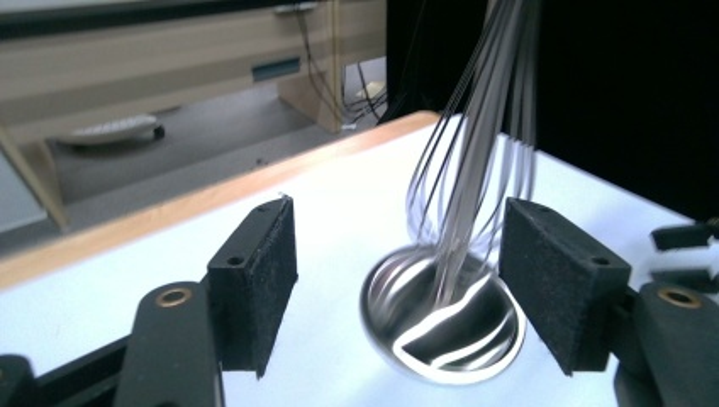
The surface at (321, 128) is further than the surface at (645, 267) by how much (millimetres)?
1552

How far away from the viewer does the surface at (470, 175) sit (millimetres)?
253

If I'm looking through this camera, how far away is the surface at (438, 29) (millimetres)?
1133

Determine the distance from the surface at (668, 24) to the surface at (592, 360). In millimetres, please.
943

